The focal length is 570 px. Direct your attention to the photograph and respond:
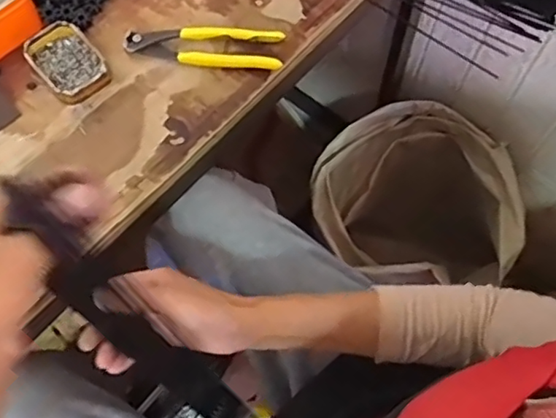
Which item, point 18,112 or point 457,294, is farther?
point 18,112

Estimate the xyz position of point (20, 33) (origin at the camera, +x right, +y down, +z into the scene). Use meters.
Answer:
(-0.273, -0.185, 0.606)

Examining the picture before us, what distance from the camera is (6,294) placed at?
1.082 feet

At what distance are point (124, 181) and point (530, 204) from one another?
29.12 inches

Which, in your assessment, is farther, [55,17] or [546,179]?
[546,179]

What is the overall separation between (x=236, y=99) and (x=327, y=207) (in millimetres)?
343

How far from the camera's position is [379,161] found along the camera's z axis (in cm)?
102.2

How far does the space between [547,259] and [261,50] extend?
0.721m

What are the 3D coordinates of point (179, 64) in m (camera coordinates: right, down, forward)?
(-0.104, -0.152, 0.601)

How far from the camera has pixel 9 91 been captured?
590mm

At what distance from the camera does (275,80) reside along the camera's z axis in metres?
0.598

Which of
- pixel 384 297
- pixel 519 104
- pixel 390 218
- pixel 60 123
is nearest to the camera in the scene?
pixel 384 297

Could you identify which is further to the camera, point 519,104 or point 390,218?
point 390,218

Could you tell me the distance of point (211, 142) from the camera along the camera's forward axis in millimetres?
569

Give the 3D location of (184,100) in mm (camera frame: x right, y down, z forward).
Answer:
(-95, -110, 581)

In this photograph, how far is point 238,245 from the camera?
58.0cm

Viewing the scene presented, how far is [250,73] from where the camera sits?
23.29 inches

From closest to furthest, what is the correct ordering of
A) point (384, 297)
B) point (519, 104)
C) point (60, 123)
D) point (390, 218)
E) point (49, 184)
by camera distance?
1. point (49, 184)
2. point (384, 297)
3. point (60, 123)
4. point (519, 104)
5. point (390, 218)

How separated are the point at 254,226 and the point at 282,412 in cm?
18.9

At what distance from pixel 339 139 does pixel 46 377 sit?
1.888ft

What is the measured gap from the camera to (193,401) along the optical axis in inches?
24.05

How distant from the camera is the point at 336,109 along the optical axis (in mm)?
1232

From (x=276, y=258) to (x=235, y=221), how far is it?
2.25 inches
